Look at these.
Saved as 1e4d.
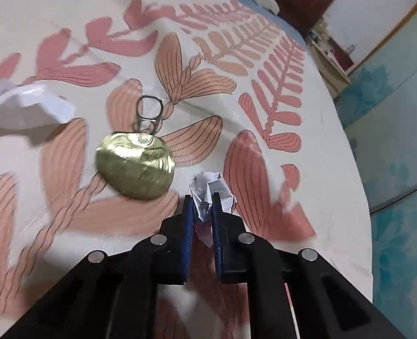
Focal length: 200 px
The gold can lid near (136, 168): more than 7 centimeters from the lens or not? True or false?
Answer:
true
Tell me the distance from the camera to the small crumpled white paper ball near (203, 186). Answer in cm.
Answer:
13.1
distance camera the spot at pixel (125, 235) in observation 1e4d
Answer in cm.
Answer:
10.3
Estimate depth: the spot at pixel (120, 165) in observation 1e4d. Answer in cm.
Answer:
12.2
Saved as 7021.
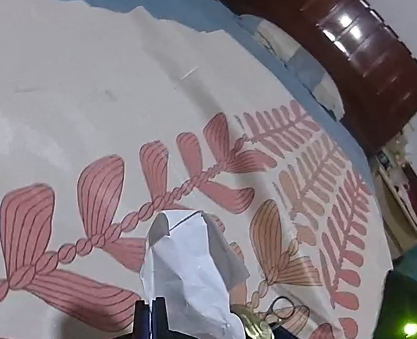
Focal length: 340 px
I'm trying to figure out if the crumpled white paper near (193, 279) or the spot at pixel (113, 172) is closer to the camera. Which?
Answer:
crumpled white paper near (193, 279)
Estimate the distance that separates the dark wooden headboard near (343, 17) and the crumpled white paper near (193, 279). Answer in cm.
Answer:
196.0
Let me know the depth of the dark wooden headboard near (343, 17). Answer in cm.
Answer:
168.4
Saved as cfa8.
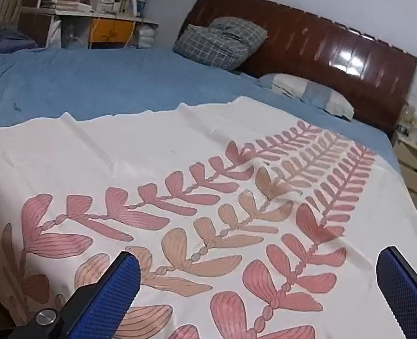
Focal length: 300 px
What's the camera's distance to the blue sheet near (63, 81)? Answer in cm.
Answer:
91.1
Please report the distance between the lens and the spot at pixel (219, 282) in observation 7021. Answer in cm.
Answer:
13.8
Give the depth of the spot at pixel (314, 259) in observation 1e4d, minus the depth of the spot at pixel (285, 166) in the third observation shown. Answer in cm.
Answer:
-68.6
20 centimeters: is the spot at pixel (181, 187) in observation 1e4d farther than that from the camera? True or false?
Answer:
false
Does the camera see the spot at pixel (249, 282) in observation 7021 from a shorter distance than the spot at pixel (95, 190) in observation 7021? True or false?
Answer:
false
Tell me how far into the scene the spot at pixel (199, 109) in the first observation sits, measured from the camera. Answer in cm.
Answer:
17.2
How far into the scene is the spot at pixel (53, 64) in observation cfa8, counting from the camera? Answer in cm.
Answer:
108.4
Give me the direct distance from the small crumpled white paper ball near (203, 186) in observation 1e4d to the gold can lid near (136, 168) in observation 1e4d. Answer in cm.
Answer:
4.5
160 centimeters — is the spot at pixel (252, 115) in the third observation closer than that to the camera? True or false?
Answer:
true
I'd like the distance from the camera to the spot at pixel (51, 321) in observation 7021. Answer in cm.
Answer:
14.1
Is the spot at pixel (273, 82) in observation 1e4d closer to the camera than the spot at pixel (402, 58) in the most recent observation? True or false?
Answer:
true
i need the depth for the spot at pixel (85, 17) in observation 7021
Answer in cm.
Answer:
44.4
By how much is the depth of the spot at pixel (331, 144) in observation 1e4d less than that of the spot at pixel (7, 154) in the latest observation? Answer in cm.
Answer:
6.8
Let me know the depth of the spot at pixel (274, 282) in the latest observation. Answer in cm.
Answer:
31.6
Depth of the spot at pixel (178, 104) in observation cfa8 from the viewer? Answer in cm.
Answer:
99.7
